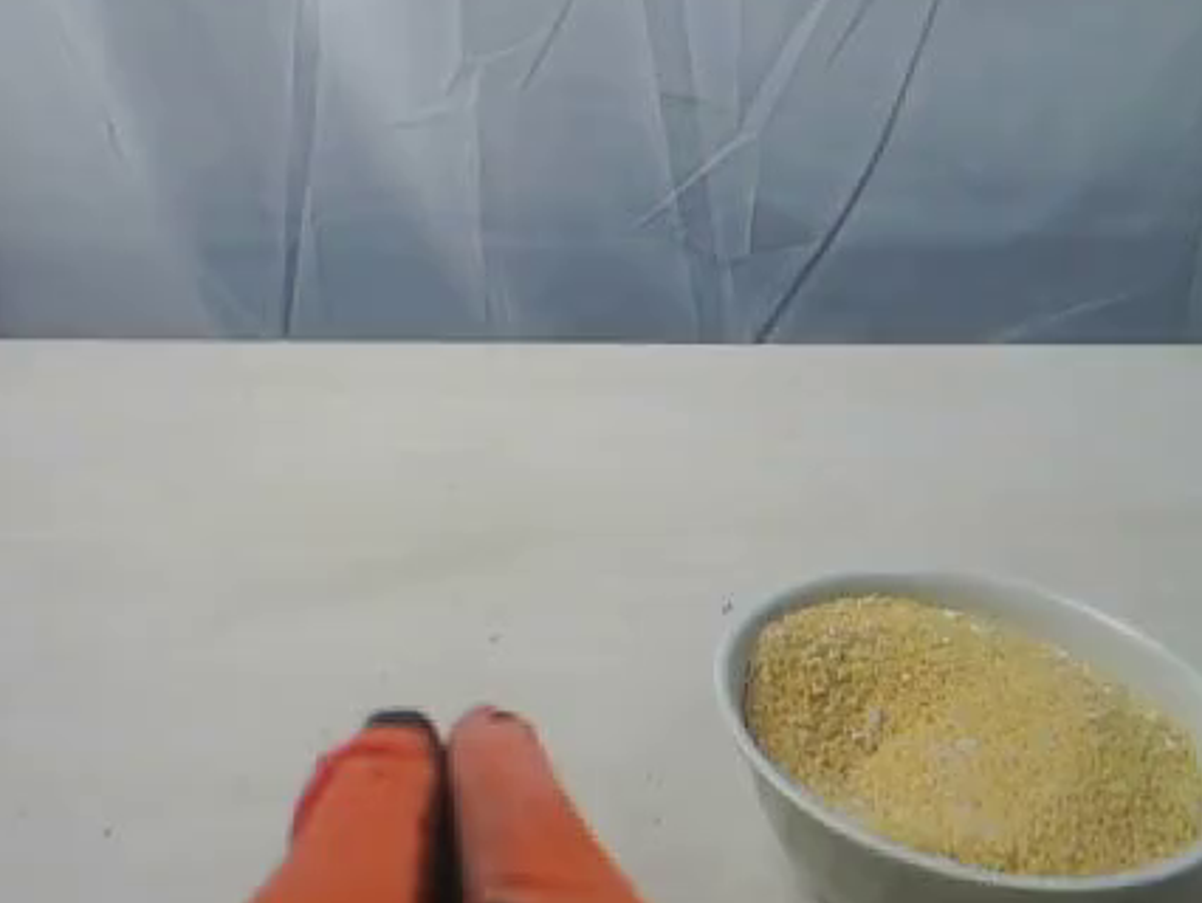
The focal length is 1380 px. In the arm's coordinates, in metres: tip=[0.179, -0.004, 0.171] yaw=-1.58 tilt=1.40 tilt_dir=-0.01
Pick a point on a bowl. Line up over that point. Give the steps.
Bowl: pixel (983, 771)
Spot straight below the gripper: below the picture
Error right in the picture: about 0.129 m
Error up in the picture: about 0.166 m
Picture right, in the arm's axes = (cos(yaw), sin(yaw)) = (cos(-1.58), sin(-1.58)) = (-0.009, -1.000)
Picture up, in the arm's axes = (-sin(yaw), cos(yaw)) = (1.000, -0.009)
Move = error right * picture right + error up * picture up = 0.129 * (-0.009, -1.000) + 0.166 * (1.000, -0.009) = (0.165, -0.130) m
Goal = tip + move = (0.179, -0.004) + (0.165, -0.130) = (0.344, -0.134) m
Distance to move = sqrt(0.165^2 + (-0.130)^2) = 0.210 m
Lined up before moving (within 0.02 m)? 0.210 >= 0.02, so no
